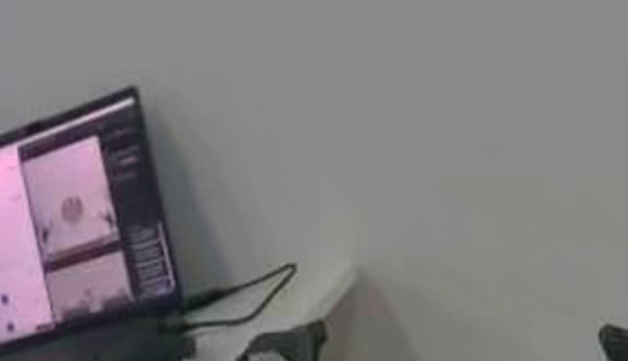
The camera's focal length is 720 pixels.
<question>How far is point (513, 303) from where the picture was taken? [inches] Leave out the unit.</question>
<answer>28.2</answer>
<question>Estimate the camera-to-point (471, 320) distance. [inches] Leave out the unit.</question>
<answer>29.1</answer>
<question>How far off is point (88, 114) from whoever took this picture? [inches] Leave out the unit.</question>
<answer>33.4</answer>
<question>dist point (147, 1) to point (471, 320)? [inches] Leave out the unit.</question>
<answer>19.3</answer>
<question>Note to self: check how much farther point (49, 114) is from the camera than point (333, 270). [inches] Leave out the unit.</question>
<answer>5.6</answer>
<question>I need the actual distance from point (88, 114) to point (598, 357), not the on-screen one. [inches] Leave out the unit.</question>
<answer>23.9</answer>
